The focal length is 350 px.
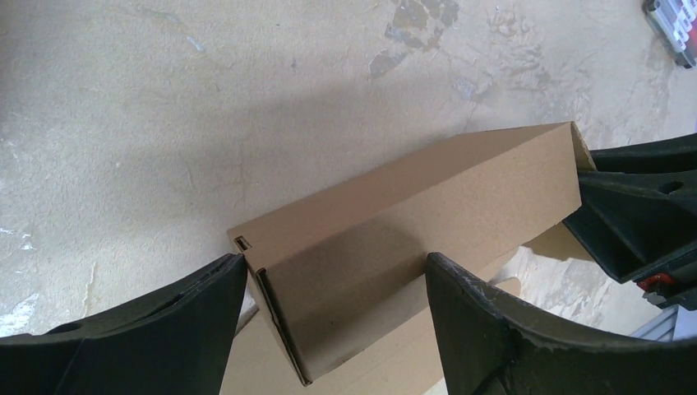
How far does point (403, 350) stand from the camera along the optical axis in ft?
0.925

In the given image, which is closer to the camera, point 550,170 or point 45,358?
point 45,358

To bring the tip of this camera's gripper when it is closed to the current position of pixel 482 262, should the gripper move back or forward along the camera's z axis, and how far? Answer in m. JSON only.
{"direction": "forward", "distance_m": 0.021}

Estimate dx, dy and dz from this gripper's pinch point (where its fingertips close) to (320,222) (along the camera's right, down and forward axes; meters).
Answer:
(-0.007, -0.015, 0.008)

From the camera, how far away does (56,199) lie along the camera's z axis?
0.160 meters

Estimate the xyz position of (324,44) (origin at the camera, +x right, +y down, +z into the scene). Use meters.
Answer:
(-0.018, -0.094, 0.212)

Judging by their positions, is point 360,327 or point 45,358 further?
point 360,327

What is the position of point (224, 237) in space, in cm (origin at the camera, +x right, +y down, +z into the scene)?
(-7.4, 2.1, 20.2)

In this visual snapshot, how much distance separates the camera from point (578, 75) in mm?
348

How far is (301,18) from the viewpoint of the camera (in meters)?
0.202

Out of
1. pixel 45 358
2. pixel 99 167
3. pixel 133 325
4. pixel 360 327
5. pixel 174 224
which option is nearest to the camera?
pixel 45 358

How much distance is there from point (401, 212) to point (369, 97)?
0.115 m

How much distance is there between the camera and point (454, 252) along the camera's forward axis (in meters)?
0.161

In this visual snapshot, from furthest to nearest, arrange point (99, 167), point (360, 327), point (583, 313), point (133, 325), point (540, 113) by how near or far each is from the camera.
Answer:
point (583, 313)
point (540, 113)
point (99, 167)
point (360, 327)
point (133, 325)

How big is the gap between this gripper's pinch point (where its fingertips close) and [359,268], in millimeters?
14

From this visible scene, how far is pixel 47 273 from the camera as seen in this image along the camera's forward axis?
0.537 feet

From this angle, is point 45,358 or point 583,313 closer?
point 45,358

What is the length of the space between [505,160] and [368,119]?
98mm

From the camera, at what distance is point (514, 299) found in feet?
0.302

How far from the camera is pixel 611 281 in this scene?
47.2 cm

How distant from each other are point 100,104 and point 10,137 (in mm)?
36

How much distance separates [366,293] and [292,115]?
11.9 cm

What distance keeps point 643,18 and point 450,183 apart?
416mm

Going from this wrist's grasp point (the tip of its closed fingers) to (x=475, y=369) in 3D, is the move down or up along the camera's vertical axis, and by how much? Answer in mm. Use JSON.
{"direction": "down", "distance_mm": 18}

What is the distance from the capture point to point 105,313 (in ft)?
0.263

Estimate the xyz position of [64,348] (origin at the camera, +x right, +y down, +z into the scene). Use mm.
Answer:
(-45, 23, 54)

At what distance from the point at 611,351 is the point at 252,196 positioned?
0.616 ft
